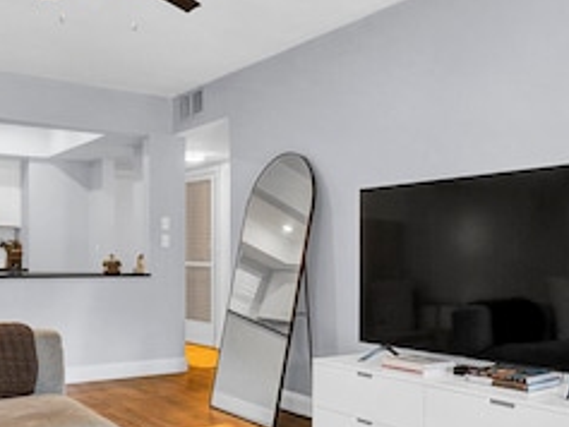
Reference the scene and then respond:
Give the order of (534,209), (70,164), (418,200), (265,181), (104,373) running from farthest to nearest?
(70,164) → (104,373) → (265,181) → (418,200) → (534,209)

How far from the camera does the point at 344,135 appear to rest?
442 centimetres

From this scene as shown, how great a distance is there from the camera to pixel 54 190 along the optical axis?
8236mm

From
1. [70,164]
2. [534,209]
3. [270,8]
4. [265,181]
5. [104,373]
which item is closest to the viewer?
[534,209]

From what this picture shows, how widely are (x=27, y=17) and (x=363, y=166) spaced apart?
218 centimetres

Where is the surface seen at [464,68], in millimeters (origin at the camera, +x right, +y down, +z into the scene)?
(920, -730, 3621)

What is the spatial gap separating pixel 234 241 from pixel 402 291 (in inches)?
82.2

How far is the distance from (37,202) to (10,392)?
17.5 feet

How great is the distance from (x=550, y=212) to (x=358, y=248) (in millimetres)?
1494

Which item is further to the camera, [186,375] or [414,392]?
[186,375]

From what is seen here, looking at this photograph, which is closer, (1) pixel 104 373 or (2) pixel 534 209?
(2) pixel 534 209

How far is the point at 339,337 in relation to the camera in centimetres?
432

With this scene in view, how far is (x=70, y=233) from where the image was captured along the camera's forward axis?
328 inches

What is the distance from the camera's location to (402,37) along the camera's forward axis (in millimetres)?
4011

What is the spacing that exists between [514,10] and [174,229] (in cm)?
375

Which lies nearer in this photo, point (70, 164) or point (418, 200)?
point (418, 200)

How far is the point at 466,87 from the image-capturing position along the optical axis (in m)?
3.60

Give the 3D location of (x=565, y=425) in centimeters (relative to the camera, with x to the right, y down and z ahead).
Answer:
(101, 77, 247)

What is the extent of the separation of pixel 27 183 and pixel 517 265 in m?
6.53

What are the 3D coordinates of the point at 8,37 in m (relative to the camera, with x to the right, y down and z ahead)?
(-1.77, -1.12, 4.65)

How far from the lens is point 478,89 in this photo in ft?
11.6

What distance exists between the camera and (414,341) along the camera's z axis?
343 cm

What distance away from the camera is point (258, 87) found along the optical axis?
17.2 ft
